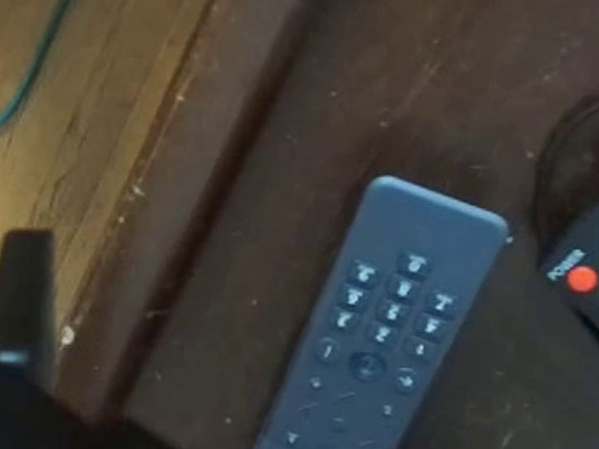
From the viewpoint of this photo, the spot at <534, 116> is 35.6 cm away.
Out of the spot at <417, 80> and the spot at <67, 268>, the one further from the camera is the spot at <67, 268>.
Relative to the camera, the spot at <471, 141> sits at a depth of 36.0 cm.
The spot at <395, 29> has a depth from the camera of 34.8 cm.
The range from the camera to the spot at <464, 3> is 34.3 cm.
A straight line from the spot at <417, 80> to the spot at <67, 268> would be 90.3 cm long.
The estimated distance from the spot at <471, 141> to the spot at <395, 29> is 4.6 cm.
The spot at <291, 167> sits 36.9 cm from the camera.
